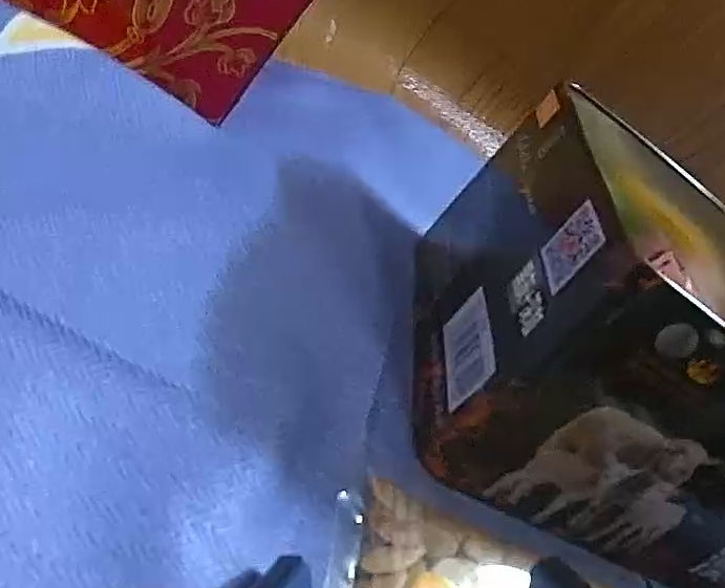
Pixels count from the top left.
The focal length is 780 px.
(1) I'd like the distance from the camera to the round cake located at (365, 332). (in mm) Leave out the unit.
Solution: not visible
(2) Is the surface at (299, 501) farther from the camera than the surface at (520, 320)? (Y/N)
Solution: N
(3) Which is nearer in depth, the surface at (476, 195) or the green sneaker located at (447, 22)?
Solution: not in frame
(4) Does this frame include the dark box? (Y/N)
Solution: Y
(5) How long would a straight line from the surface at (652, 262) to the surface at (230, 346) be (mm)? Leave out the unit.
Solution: 100
